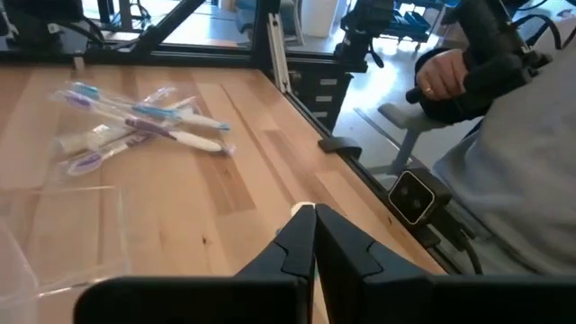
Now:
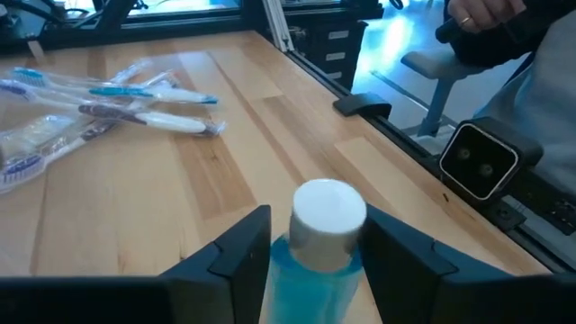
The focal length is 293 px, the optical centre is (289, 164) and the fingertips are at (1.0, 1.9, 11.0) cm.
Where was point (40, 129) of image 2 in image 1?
[99, 134]
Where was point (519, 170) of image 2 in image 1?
[437, 206]
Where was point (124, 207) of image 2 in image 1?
[161, 200]
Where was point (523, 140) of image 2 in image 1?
[440, 187]
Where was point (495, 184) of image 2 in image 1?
[421, 214]
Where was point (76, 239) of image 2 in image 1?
[128, 218]
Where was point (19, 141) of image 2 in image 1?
[85, 142]
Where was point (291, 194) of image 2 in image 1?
[281, 205]
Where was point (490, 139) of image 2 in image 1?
[420, 182]
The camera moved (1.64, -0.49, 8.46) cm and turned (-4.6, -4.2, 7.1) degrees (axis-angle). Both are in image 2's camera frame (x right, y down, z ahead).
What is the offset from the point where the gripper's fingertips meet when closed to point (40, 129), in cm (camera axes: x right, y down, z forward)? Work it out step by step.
Match in image 1: (99, 134)
Lens distortion: small
Corrected for the turn = (99, 134) rotated by (4.6, 4.2, -7.1) degrees = (123, 134)
Parallax in x = 123 - 40 = 83 px
Pixels from centre = 123 - 289 = -166 px
Depth = (focal length * move right - pixels from centre * move ahead) / parallax = (293 * 1.64 - (-166) * 8.46) / 83 = (480.52 - (-1404.36)) / 83 = 1884.88 / 83 = 22.7 cm
Right of the camera: about -19.7 cm
Down from the camera: about -2.8 cm
From the fingertips = (right, down, depth) - fingertips = (-19.7, -2.8, 22.7) - (1.0, 1.9, 11.0) = (-20.7, -4.7, 11.7) cm
Between the fingers? no
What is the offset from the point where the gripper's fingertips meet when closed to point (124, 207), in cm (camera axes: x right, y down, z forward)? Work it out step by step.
Match in image 1: (161, 200)
Lens distortion: small
Corrected for the turn = (161, 200) rotated by (4.6, 4.2, -7.1) degrees = (190, 189)
Parallax in x = 190 - 124 = 66 px
Pixels from centre = 190 - 289 = -99 px
Depth = (focal length * move right - pixels from centre * move ahead) / parallax = (293 * 1.64 - (-99) * 8.46) / 66 = (480.52 - (-837.54)) / 66 = 1318.06 / 66 = 20.0 cm
Right of the camera = (x - centre x) * depth / focal length = (124 - 289) * 20.0 / 293 = -11.3 cm
Down from the camera = (y - centre y) * depth / focal length = (207 - 164) * 20.0 / 293 = 2.9 cm
From the fingertips = (right, down, depth) - fingertips = (-11.3, 2.9, 20.0) - (1.0, 1.9, 11.0) = (-12.3, 1.0, 9.0) cm
Between the fingers? no
